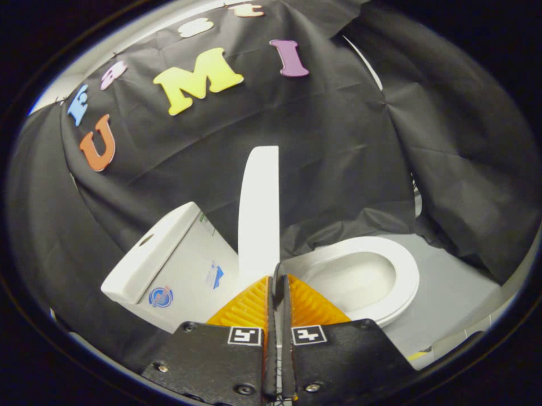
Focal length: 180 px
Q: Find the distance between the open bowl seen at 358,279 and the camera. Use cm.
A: 45.8
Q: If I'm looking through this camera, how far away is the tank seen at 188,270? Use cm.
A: 33.3
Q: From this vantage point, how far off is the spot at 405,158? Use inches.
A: 31.8
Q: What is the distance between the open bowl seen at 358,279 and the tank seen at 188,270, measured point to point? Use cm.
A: 47.1
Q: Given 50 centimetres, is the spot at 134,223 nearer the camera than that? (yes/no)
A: no
